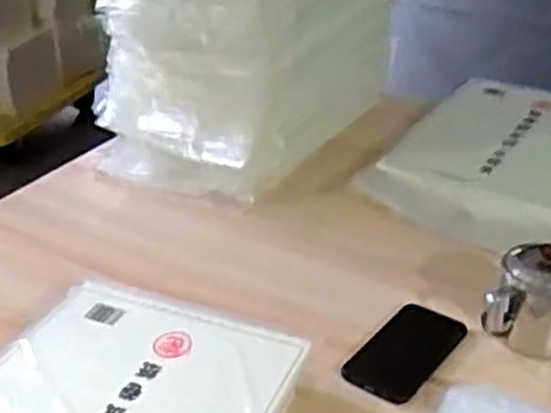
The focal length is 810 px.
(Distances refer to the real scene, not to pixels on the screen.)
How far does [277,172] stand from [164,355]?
42.2 cm

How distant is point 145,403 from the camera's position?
0.704 meters

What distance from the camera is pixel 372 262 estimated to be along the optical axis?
989 millimetres

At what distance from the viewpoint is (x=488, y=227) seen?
1.038 metres

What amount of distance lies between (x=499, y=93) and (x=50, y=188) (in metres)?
0.715

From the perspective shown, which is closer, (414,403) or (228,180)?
(414,403)

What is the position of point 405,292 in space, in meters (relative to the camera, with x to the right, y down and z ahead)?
(0.150, 0.100, 0.943)

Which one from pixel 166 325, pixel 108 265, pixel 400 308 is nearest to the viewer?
pixel 166 325

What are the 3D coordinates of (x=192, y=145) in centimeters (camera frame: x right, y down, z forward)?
(-12.0, -8.8, 116.1)

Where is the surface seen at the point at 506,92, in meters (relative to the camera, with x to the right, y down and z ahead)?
(0.362, -0.179, 1.295)

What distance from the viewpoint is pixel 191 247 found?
1.058 metres

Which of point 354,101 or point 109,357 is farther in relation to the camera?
point 354,101

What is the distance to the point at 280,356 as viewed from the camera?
2.421 feet

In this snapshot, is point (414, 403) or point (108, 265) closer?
point (414, 403)

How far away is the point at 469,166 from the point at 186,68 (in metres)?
0.414

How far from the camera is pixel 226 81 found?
1.079 metres

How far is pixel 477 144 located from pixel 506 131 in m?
0.064

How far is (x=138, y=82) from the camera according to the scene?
1175 millimetres

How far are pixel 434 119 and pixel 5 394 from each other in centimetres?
78.6

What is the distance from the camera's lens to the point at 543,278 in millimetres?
842

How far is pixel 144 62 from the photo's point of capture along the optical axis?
3.775ft

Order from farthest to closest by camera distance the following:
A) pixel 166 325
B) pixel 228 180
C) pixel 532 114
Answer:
pixel 532 114 → pixel 228 180 → pixel 166 325

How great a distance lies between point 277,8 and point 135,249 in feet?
1.194
